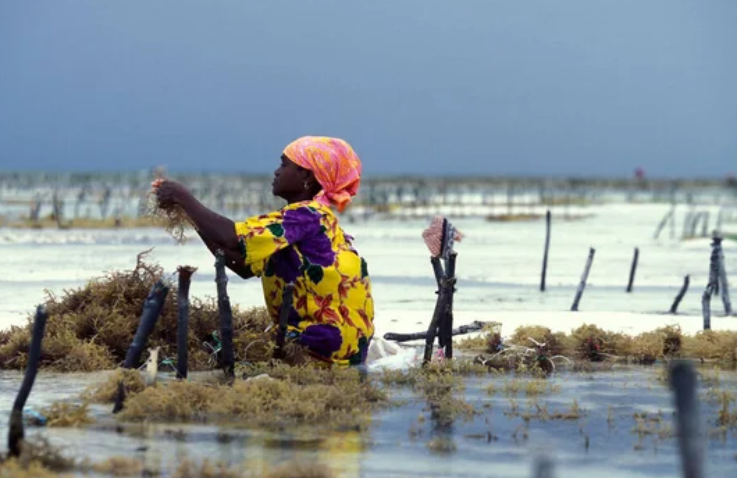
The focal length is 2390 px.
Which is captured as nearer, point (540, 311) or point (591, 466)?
point (591, 466)

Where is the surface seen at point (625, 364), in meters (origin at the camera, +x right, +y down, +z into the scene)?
(1.91, 0.94, 17.79)

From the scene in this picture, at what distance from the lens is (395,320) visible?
22379 mm

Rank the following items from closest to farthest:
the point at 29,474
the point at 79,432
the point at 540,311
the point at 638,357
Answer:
the point at 29,474
the point at 79,432
the point at 638,357
the point at 540,311

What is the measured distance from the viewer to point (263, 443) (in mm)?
11361

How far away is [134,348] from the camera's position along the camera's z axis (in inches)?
562

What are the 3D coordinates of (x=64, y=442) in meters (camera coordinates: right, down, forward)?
(-1.42, 0.95, 11.12)

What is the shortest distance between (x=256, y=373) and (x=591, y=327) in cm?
471

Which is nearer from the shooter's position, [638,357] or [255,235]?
[255,235]

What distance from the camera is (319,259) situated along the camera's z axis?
15.1 m

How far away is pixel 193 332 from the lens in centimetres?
1639

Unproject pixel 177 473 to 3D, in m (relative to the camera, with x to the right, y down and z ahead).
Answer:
(-0.77, 0.95, 9.66)

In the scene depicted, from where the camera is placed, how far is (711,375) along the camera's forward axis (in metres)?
16.5

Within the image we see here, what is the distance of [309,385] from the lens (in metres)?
13.5

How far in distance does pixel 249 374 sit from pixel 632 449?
372cm

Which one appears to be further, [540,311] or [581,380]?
[540,311]

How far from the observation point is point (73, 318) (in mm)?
16399

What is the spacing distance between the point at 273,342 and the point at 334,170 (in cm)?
121

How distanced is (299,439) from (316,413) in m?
0.93

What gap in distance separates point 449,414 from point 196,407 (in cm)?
143

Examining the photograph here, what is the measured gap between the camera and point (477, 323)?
693 inches

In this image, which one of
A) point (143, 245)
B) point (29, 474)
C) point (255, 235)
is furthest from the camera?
point (143, 245)

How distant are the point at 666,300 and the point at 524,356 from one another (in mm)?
15323
